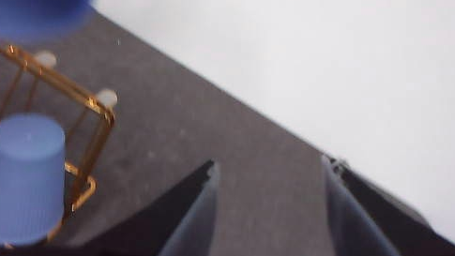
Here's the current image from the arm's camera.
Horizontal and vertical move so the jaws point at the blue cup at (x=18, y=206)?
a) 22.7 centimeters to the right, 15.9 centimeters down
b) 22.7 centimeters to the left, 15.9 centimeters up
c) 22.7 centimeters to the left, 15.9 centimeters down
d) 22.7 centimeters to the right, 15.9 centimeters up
c) 22.7 centimeters to the left, 15.9 centimeters down
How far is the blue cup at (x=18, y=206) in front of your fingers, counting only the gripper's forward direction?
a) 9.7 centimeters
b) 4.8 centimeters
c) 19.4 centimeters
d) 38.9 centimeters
c) 19.4 centimeters
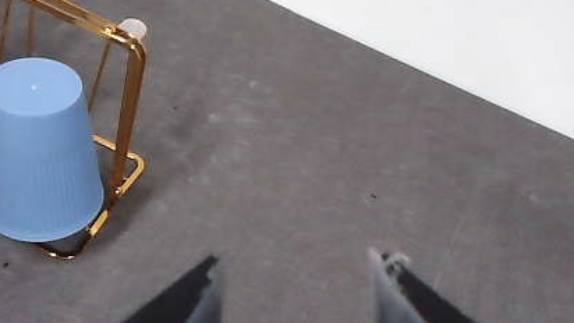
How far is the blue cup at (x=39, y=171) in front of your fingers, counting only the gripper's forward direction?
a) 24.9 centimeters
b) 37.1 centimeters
a) 24.9 centimeters
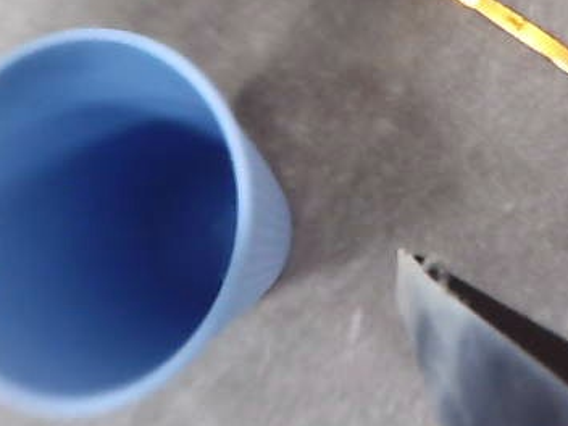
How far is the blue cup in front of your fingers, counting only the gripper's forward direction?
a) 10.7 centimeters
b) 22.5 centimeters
a) 10.7 centimeters
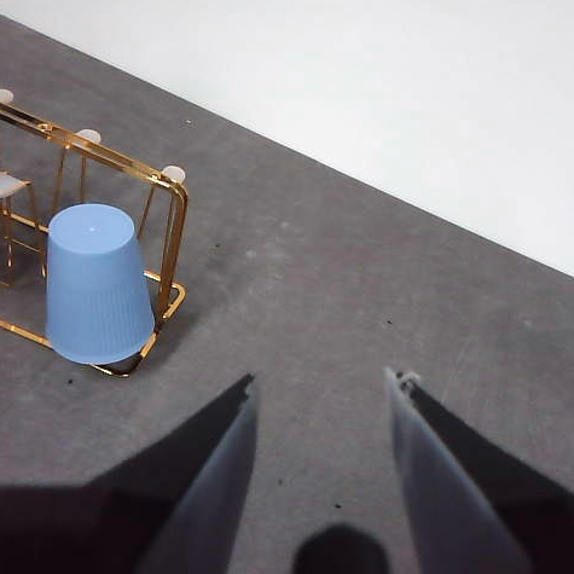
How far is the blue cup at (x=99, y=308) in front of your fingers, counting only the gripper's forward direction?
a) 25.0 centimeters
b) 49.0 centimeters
a) 25.0 centimeters
